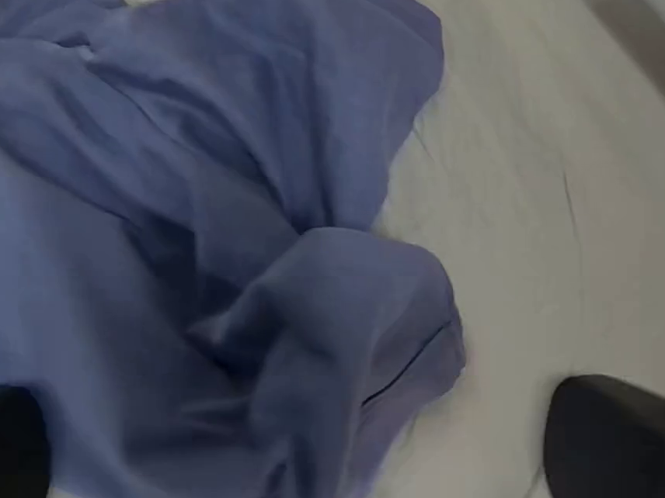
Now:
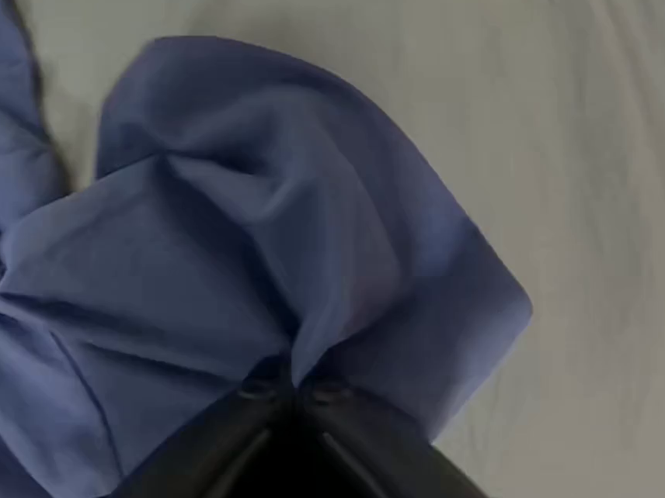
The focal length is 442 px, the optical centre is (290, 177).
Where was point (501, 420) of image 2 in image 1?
[426, 103]
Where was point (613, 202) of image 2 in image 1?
[467, 7]
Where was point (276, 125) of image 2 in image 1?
out of view
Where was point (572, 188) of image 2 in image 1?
[441, 3]
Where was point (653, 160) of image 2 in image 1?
out of view
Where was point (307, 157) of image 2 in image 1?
out of view
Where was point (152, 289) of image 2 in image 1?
[213, 61]
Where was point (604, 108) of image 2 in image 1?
out of view
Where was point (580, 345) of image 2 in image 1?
[464, 65]
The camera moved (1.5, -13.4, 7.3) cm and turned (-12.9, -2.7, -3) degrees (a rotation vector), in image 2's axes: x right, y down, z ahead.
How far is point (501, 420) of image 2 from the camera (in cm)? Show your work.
Match in image 1: (426, 103)
Lens distortion: too large to triangulate
Estimated depth ≈ 9.7 cm
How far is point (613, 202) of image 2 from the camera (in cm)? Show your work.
Match in image 1: (467, 7)
Lens distortion: too large to triangulate
Estimated depth ≈ 10.4 cm
